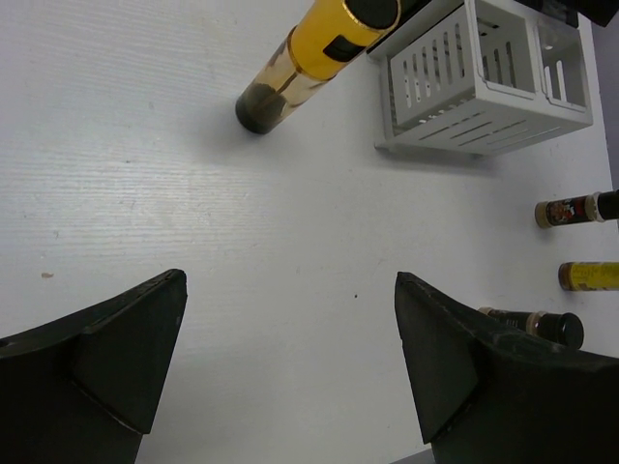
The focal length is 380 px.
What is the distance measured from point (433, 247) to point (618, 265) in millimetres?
281

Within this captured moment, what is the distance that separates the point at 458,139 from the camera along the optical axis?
1.338 feet

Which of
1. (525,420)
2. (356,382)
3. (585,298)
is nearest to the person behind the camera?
(525,420)

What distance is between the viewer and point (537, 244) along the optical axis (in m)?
0.54

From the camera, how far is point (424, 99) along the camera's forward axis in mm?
365

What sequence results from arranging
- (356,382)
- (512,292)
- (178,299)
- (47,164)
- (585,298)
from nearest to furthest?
(178,299) < (47,164) < (356,382) < (512,292) < (585,298)

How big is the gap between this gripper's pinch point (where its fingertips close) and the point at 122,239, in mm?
192

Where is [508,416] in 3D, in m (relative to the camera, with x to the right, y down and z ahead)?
(0.036, 0.032, 0.066)

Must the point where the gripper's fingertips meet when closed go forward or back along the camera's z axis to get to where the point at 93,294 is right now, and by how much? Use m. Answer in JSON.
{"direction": "forward", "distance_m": 0.126}

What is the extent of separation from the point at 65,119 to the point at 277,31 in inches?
8.35

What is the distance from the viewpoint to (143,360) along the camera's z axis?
11.1cm

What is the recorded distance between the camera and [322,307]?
36.5 centimetres

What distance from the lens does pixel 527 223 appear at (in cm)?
53.7

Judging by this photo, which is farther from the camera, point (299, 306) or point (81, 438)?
point (299, 306)

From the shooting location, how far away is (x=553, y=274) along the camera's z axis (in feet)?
1.82

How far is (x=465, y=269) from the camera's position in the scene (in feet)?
1.53

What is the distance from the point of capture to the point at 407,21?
1.219 ft

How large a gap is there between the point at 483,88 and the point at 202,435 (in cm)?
36.2

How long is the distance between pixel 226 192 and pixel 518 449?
29.4 cm

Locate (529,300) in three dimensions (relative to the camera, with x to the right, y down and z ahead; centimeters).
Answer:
(31.5, 8.9, 52.1)

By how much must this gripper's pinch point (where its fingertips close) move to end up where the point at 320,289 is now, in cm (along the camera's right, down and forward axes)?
(2.3, 3.5, 21.7)

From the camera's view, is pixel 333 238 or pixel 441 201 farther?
pixel 441 201

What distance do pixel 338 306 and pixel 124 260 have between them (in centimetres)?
19.9

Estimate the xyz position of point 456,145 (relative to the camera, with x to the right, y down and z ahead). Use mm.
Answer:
(176, -102, 429)

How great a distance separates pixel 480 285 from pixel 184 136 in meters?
0.39

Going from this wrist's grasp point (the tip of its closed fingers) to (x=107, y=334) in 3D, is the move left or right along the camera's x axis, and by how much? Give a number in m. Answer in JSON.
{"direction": "left", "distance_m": 0.041}

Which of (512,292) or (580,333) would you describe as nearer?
(580,333)
